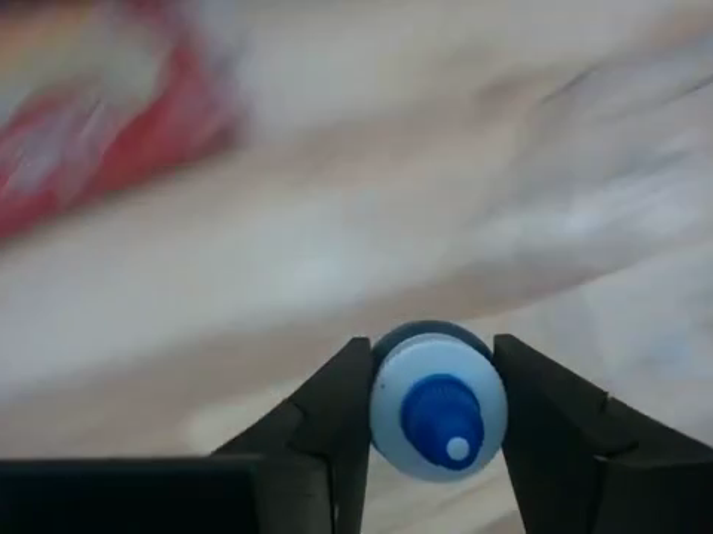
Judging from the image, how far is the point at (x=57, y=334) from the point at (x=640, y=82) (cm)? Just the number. 37.4
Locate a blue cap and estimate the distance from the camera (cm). (x=434, y=404), 8.0 cm
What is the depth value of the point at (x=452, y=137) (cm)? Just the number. 28.3
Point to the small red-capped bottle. Not in frame
